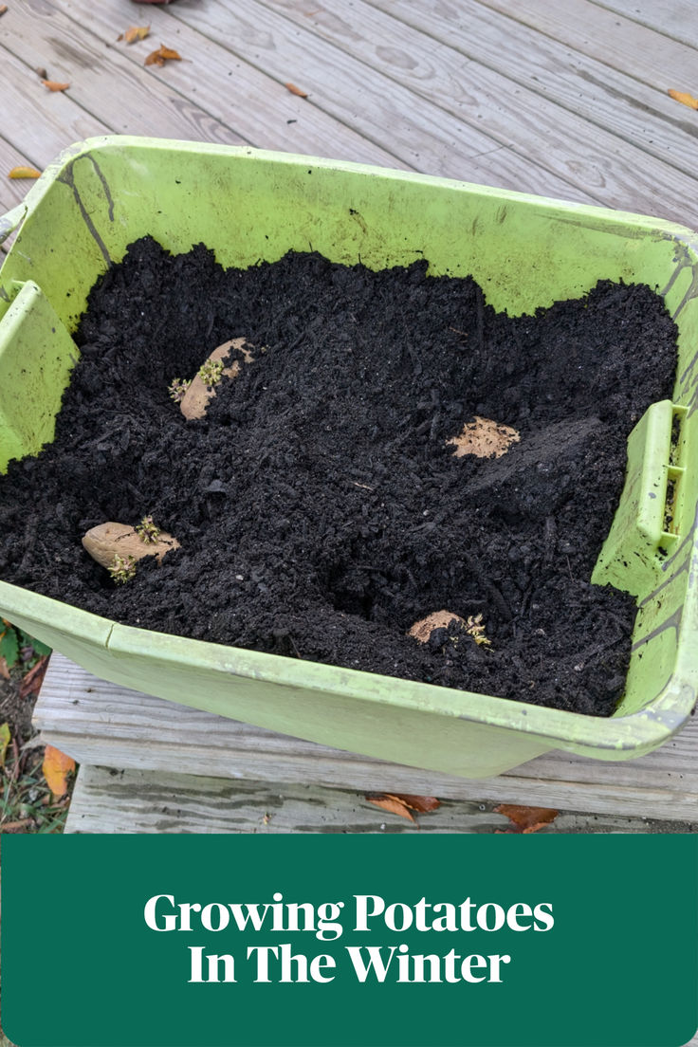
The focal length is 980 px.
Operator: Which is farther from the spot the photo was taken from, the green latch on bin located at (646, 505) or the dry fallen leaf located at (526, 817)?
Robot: the dry fallen leaf
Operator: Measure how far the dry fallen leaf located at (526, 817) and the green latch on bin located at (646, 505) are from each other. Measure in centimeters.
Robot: 26.2 cm
